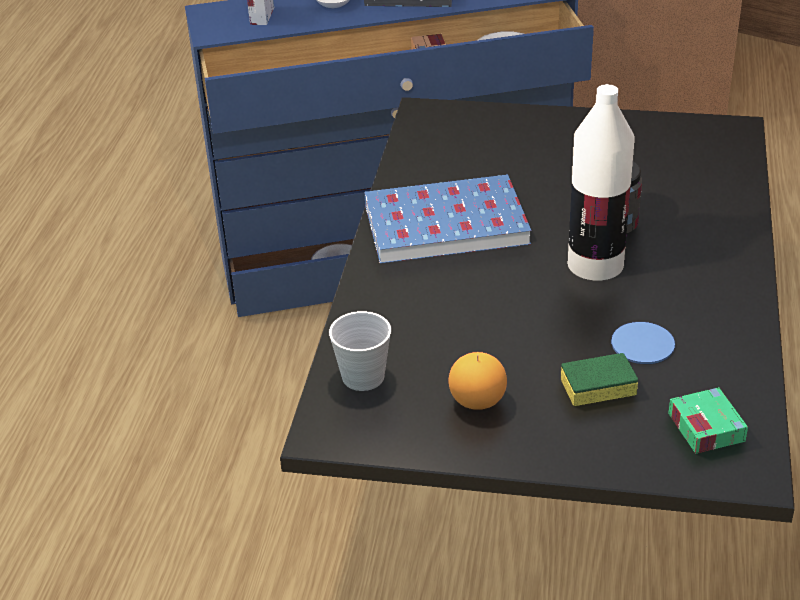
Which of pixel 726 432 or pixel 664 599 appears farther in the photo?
pixel 664 599

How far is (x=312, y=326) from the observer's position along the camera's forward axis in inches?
132.82

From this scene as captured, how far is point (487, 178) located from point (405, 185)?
0.14 m

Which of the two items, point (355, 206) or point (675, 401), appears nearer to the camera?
point (675, 401)

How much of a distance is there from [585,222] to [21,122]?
2.71 m

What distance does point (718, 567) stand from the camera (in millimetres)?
2717

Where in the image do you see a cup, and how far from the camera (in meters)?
(358,337), 1.908 meters

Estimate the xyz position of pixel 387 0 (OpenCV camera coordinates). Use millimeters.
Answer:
(-29, -701, 3112)

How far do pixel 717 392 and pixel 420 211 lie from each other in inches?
23.91

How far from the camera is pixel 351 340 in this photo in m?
1.91

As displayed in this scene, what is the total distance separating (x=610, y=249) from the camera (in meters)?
2.03

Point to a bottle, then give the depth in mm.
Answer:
(600, 190), 1963 mm

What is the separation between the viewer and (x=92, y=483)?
296.8cm

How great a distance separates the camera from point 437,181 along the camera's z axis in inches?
90.61

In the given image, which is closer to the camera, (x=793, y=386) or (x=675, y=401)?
(x=675, y=401)

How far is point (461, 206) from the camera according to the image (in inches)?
86.24

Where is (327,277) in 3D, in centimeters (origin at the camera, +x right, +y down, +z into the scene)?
(-18.4, -5.7, 338.4)

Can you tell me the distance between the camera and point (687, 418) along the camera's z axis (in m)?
1.78

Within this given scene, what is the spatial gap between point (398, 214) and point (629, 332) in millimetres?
447
